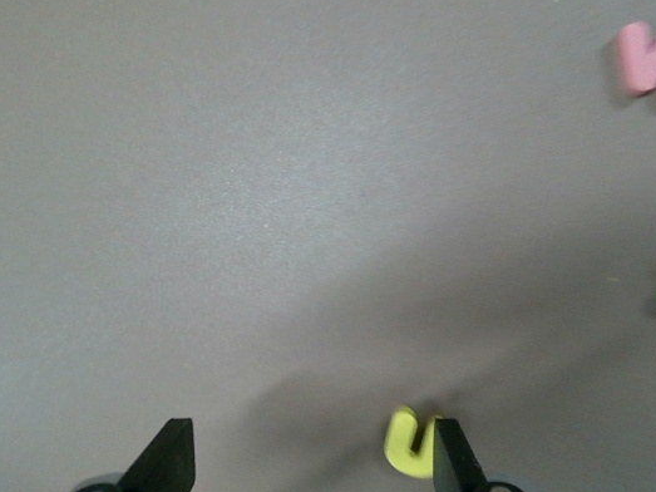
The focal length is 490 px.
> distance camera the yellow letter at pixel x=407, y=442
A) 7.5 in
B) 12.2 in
A
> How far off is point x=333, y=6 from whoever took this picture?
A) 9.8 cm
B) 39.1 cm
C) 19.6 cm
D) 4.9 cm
C
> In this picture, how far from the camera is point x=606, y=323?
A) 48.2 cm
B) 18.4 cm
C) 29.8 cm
B
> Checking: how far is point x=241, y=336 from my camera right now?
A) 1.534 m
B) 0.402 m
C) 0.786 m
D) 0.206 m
D
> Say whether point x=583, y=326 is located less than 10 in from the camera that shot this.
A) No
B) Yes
B
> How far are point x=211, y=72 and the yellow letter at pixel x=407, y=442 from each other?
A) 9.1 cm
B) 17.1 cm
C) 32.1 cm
B
